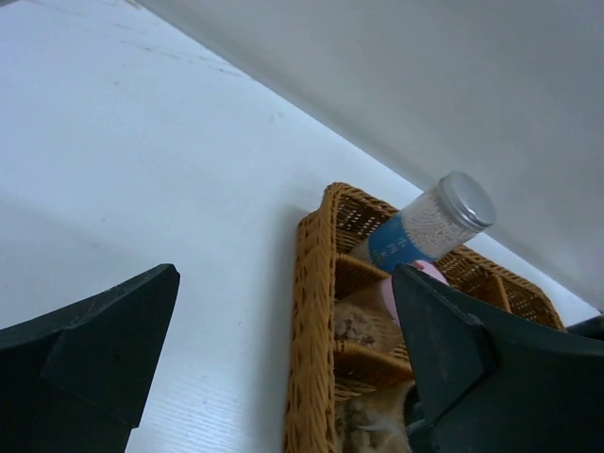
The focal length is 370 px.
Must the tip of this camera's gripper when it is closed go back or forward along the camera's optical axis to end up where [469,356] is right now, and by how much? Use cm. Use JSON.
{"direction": "back", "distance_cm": 6.5}

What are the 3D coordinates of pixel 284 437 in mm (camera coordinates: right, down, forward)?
(-8, 155, 276)

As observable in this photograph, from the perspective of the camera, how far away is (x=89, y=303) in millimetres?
101

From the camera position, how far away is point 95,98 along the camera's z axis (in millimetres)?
364

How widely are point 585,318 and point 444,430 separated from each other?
81.5 centimetres

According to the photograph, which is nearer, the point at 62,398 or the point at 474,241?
the point at 62,398

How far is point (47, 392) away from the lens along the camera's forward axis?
0.07 meters

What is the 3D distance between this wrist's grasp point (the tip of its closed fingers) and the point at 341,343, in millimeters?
153

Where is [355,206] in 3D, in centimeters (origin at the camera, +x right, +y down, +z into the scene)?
(6.7, -2.9, 41.2)

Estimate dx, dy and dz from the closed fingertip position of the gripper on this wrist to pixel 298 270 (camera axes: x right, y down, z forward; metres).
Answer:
(0.008, 0.022, 0.215)

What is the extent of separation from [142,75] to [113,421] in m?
0.41

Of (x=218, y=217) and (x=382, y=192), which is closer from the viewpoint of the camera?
(x=218, y=217)

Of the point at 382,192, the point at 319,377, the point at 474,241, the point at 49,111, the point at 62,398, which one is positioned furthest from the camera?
the point at 474,241

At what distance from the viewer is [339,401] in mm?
301

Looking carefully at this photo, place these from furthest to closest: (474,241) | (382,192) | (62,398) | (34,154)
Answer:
(474,241) → (382,192) → (34,154) → (62,398)

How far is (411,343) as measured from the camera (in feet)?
0.42

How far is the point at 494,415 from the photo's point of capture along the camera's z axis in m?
0.07

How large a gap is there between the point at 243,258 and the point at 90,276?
5.17 inches

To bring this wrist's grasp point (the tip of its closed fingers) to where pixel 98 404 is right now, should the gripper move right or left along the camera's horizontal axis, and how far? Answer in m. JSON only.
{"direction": "left", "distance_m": 0.045}

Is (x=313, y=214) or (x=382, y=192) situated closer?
(x=313, y=214)

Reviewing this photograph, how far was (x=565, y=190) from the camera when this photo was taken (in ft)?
2.04

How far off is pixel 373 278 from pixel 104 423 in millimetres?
286

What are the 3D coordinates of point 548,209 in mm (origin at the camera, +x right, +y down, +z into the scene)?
(458, -39, 657)

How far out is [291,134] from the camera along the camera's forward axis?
0.51m

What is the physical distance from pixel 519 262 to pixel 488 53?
39.1 centimetres

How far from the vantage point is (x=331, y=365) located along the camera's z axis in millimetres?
266

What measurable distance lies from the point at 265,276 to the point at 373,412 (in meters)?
0.15
